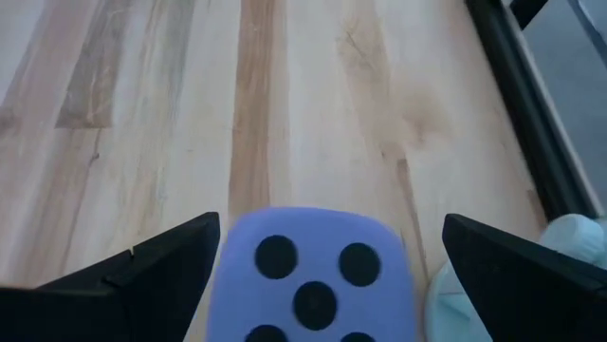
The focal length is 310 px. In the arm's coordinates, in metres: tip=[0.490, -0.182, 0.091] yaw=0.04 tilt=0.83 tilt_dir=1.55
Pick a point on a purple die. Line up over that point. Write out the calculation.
Purple die: at (313, 276)
Spot straight below the gripper: (327, 238)
Gap right in the image ≈ -0.006 m
Gap up in the image ≈ -0.015 m
Image right, in the arm's axes = (cos(yaw), sin(yaw)) = (cos(0.04), sin(0.04)) = (0.999, 0.040)
Image up, in the arm's axes = (-sin(yaw), cos(yaw)) = (-0.040, 0.999)
Move = gap right · image right + gap up · image up = -0.006 · (0.999, 0.040) + (-0.015) · (-0.040, 0.999) = (-0.005, -0.015) m
New position = tip + move = (0.490, -0.182) + (-0.005, -0.015) = (0.485, -0.197) m
Length of the move = √((-0.005)² + (-0.015)²) = 0.016 m
Lined up to begin with (within 0.02 m)? 0.016 < 0.02, so yes
